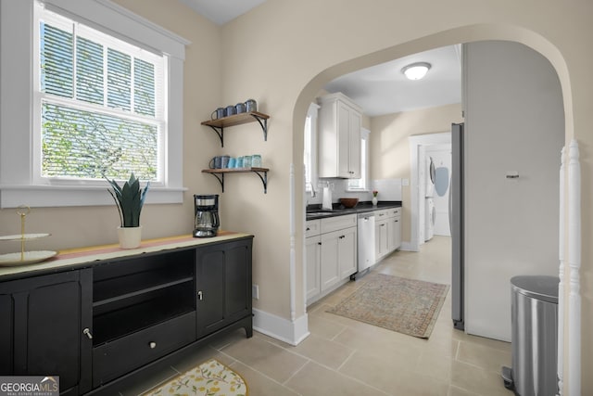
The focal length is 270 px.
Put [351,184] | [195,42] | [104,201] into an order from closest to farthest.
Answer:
[104,201] → [195,42] → [351,184]

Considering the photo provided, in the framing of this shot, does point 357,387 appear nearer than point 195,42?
Yes

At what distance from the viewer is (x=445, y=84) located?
167 inches

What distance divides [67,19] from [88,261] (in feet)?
5.29

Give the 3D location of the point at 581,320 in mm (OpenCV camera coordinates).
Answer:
(1278, 549, 1229)

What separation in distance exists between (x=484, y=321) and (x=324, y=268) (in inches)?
58.4

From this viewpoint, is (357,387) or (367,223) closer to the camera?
(357,387)

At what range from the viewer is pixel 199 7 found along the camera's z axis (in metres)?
2.50

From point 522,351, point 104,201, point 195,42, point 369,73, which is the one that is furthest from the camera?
point 369,73

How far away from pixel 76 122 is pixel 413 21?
229 cm

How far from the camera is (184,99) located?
247cm

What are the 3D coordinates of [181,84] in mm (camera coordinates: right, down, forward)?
(-1015, -994, 2408)

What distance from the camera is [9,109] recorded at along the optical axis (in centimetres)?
158

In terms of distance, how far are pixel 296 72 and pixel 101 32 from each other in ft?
4.70

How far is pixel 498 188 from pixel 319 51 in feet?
5.87

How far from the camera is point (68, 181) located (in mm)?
1818

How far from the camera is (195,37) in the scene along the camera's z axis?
2.54m

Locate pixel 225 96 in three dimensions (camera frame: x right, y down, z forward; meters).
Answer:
(-0.71, -1.01, 2.73)

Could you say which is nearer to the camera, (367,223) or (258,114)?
(258,114)

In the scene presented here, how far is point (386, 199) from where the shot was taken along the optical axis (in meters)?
5.99

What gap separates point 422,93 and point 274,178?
358cm

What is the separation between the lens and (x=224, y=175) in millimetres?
2732

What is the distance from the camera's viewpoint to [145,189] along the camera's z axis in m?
1.92
